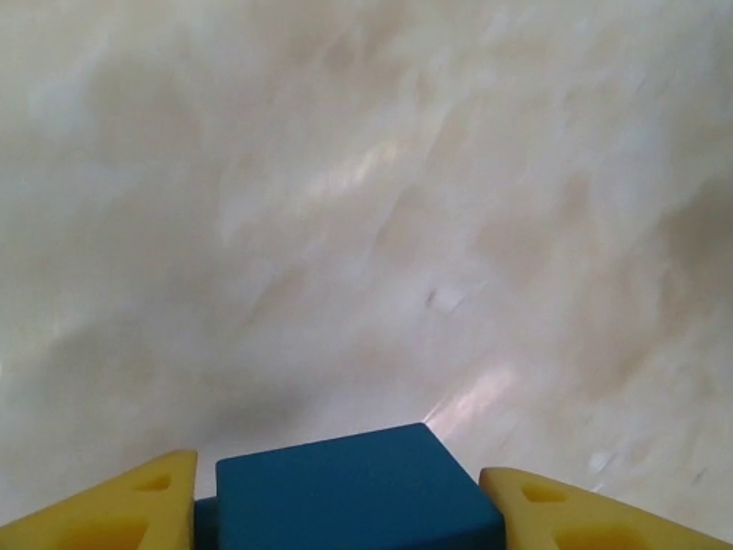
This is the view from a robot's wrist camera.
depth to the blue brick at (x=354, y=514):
0.077 meters
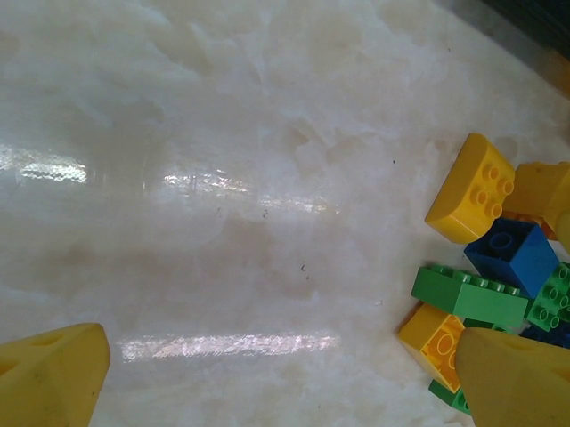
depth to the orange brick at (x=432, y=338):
0.201 meters
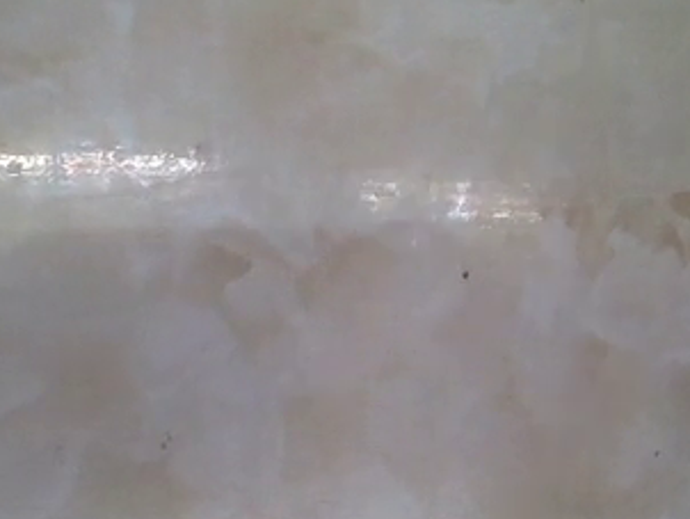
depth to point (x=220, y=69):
0.188 meters
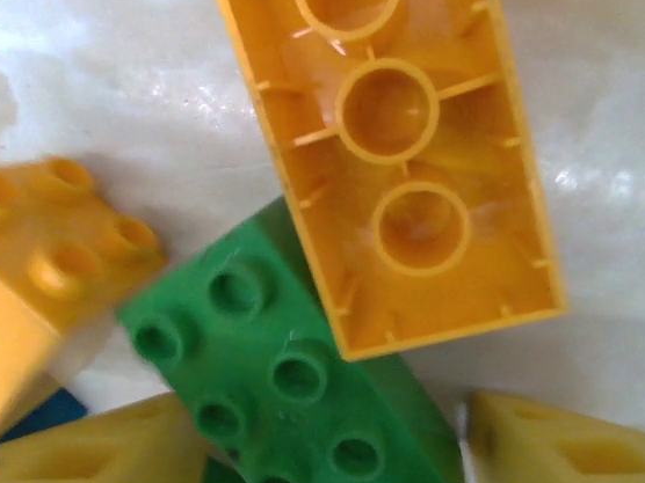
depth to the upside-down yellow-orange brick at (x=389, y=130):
0.072 meters
